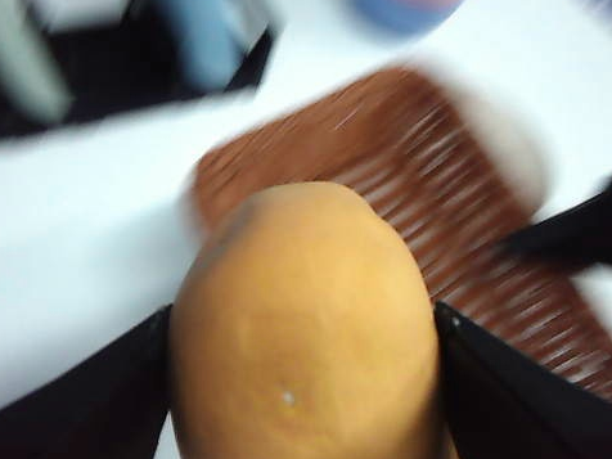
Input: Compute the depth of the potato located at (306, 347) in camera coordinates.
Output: I'd say 9.4 cm.
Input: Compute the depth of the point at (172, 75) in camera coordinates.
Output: I'd say 54.2 cm.
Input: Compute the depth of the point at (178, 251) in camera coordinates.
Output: I'd say 47.7 cm.
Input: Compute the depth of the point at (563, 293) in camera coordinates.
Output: I'd say 41.5 cm.
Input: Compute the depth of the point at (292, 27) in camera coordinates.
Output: I'd say 67.8 cm.
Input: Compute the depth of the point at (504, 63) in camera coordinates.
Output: I'd say 77.6 cm.
